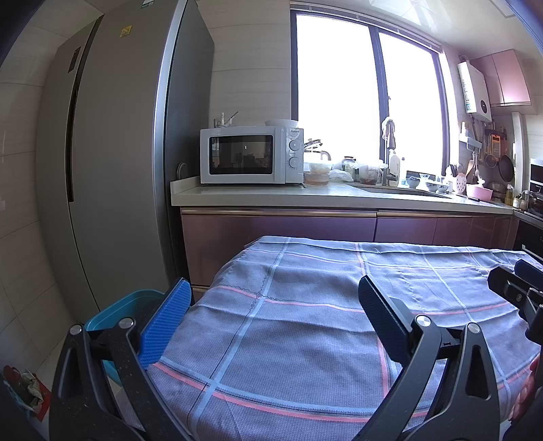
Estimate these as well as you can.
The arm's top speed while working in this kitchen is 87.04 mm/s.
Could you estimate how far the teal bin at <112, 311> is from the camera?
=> 276 millimetres
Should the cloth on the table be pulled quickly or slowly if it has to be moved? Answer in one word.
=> Slowly
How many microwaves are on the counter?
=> There is one microwave on the counter.
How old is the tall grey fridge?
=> I can't tell the fridge's age from this photo.
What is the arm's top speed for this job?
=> The arm's top speed is 87.04 mm/s.
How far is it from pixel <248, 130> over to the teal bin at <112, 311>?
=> 786 millimetres
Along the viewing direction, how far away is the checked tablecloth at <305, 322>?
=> 232 millimetres
